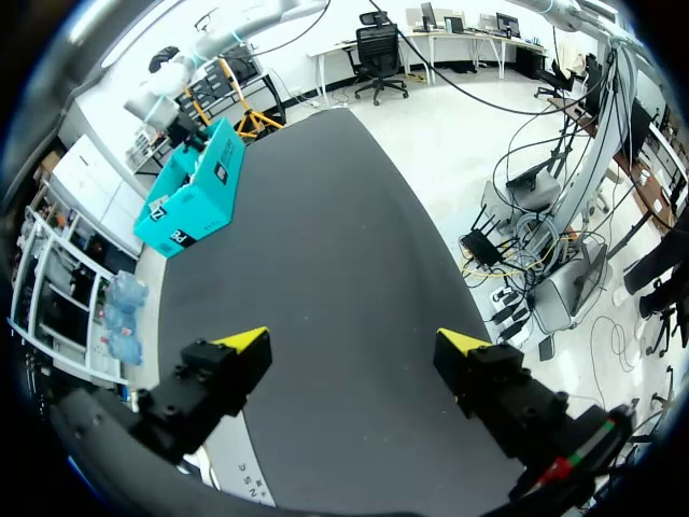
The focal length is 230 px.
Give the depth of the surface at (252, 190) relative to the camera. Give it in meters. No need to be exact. 0.56 m
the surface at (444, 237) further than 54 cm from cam yes
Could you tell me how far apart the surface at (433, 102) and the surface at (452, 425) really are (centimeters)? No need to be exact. 264 cm
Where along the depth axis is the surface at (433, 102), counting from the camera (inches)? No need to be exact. 76 in
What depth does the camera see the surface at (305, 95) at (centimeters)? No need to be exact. 266 cm
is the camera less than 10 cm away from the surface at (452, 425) no
